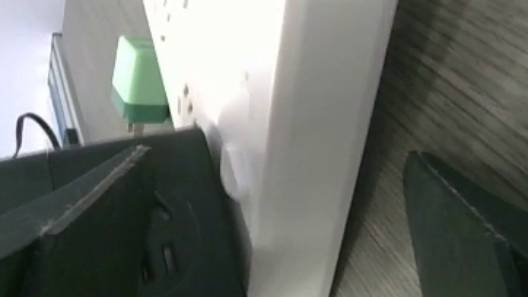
1. is the plug @ 184,248 on the left or right of the robot's hand in this shot?
left
2. In the picture, would the plug @ 184,248 be moved right or left to get to the socket @ 308,95?
right
3. To put the plug @ 184,248 at the socket @ 308,95, which way in the frame must it move? Answer with up or down.
up
